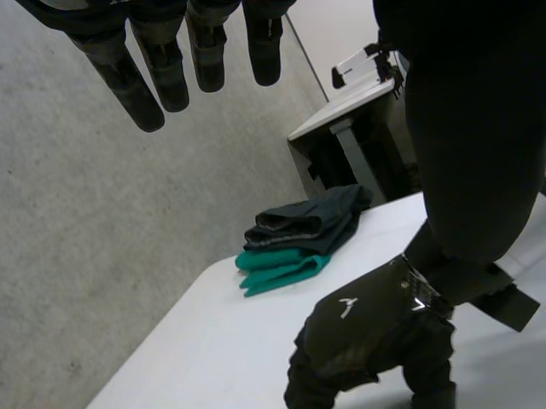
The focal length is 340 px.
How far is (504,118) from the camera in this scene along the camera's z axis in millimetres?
157

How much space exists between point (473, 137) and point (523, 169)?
32 millimetres

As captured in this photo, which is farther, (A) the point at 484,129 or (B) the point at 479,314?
(B) the point at 479,314

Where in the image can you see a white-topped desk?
(341, 113)

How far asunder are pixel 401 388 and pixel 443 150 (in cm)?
25.5

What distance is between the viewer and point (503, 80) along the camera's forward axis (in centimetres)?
15.0

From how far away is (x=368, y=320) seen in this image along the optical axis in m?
0.227

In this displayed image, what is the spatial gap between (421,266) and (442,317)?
1.46 inches

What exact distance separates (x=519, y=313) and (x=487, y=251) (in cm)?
10.5

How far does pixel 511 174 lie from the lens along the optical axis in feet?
0.557

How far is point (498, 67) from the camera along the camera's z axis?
0.486 feet

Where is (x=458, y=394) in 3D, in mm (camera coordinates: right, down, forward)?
(162, 164, 291)

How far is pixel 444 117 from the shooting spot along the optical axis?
0.168m

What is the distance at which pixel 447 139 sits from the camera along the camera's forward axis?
17.3 centimetres

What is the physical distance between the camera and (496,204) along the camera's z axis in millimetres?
179

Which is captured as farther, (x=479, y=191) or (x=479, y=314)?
(x=479, y=314)

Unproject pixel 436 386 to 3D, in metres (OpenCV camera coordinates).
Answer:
(0.112, 0.123, 0.228)
